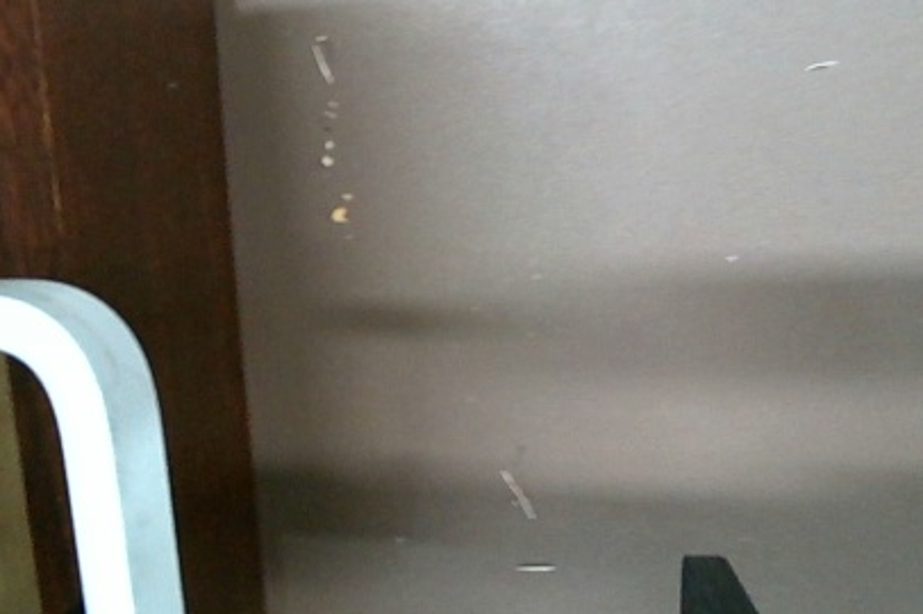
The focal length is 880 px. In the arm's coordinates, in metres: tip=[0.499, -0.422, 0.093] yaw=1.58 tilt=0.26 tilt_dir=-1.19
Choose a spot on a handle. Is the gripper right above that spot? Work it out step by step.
Handle: at (110, 487)
Spot straight below the gripper: (524, 394)
Offset right in the picture ≈ -0.027 m
Offset up in the picture ≈ 0.039 m (measured in the arm's xy plane; from this camera angle, the point appears below the landing spot)
Picture right, in the arm's axes = (cos(yaw), sin(yaw)) = (cos(1.58), sin(1.58)) = (-0.009, 1.000)
Picture up, in the arm's axes = (-sin(yaw), cos(yaw)) = (-1.000, -0.009)
Move = offset right × picture right + offset up × picture up = -0.027 × (-0.009, 1.000) + 0.039 × (-1.000, -0.009) = (-0.039, -0.027) m
Target = tip + move = (0.499, -0.422) + (-0.039, -0.027) = (0.460, -0.449) m
Length of the move = √((-0.039)² + (-0.027)²) = 0.047 m
Lined up (within 0.02 m)? 0.047 ≥ 0.02, so no
